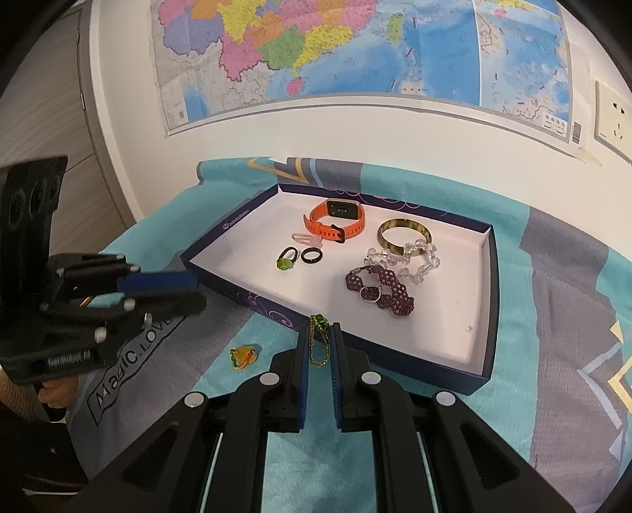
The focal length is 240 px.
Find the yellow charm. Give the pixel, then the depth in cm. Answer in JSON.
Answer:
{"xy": [244, 355], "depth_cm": 17.1}

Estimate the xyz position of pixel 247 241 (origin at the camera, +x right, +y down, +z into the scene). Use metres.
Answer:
(-0.086, -0.039, 0.289)

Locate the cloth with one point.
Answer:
(573, 316)

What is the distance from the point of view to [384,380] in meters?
0.077

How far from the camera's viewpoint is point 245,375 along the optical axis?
16.6 cm

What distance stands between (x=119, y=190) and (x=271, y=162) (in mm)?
1194

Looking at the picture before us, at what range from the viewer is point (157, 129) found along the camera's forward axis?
0.565 metres

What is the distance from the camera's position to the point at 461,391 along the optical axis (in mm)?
129

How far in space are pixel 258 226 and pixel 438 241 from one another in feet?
0.739

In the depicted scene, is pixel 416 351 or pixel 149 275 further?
pixel 416 351

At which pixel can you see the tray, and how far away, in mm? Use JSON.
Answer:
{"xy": [484, 300], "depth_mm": 179}

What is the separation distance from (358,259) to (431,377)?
0.139 meters

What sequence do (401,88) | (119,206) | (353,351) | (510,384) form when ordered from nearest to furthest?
(353,351) → (510,384) → (401,88) → (119,206)

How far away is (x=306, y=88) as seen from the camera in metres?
0.301

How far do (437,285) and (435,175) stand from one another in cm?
18.1

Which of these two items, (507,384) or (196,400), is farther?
(507,384)

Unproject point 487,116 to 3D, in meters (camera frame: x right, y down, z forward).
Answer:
(0.212, -0.194, 0.197)

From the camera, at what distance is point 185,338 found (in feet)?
0.636

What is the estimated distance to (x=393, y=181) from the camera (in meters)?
0.315

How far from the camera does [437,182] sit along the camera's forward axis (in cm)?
28.7
